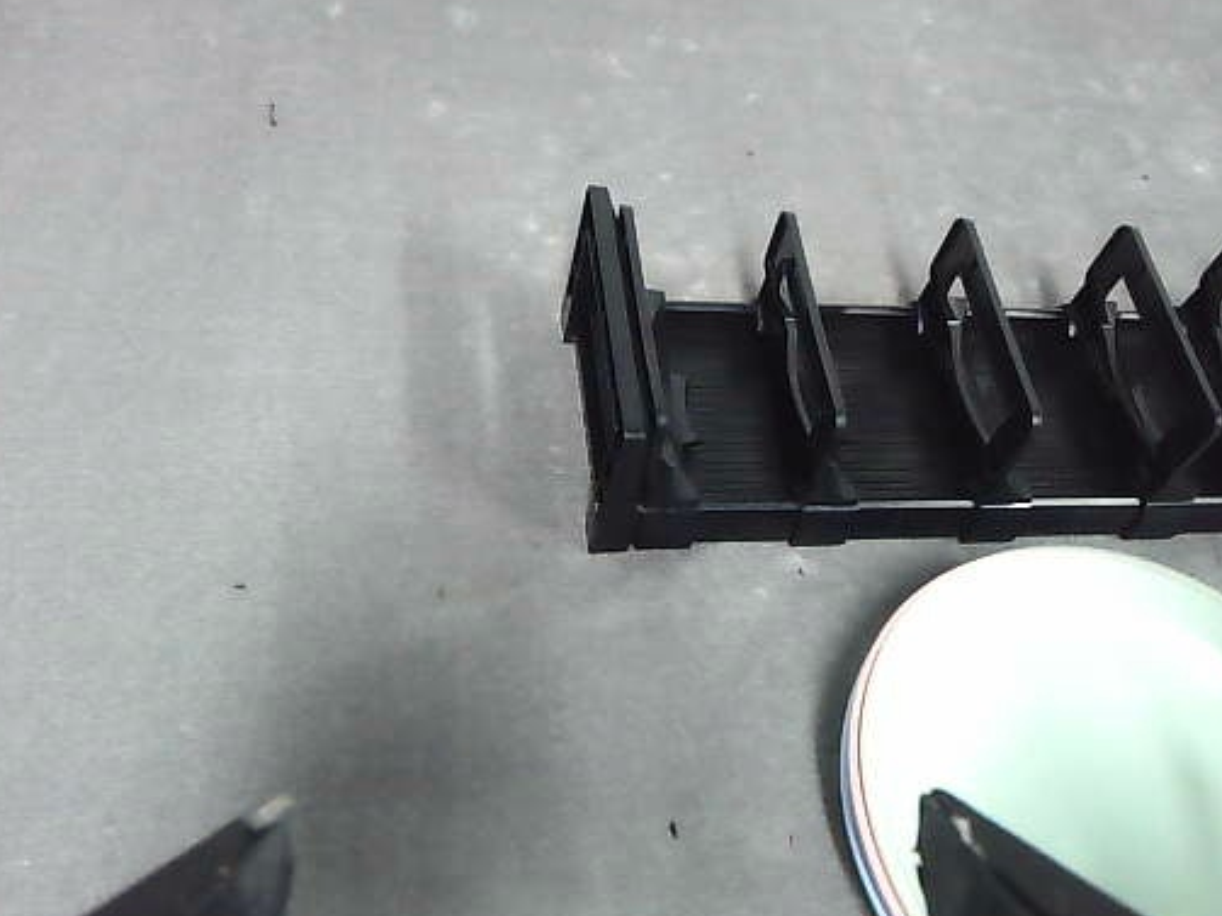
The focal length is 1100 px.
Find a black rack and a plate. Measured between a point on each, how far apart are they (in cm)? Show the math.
Black rack: at (795, 419), depth: about 45.4 cm
Plate: at (1082, 691), depth: about 43.3 cm
Offset across the image: about 15.4 cm
Depth offset = 45.4 - 43.3 = 2.1 cm
Distance = sqrt(offset across the image^2 + depth offset^2) = sqrt(15.4^2 + 2.1^2) = 15.5 cm
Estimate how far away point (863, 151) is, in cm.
57.3
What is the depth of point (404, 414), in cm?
45.1
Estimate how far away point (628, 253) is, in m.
0.41
